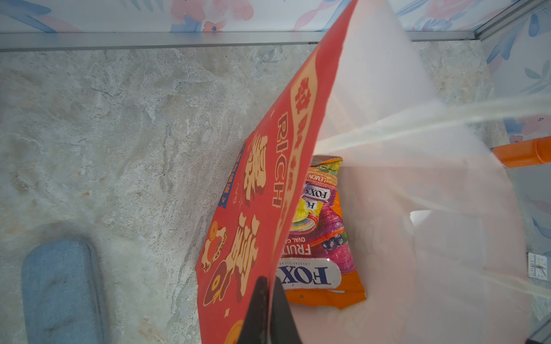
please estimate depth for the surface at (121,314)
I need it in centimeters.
roughly 26.1 cm

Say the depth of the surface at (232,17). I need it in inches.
roughly 13.4 in

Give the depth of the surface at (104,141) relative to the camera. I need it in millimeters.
roughly 278 mm

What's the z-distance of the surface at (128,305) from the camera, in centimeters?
roughly 26.4 cm

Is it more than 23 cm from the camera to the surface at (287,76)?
yes

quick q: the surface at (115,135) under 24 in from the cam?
yes

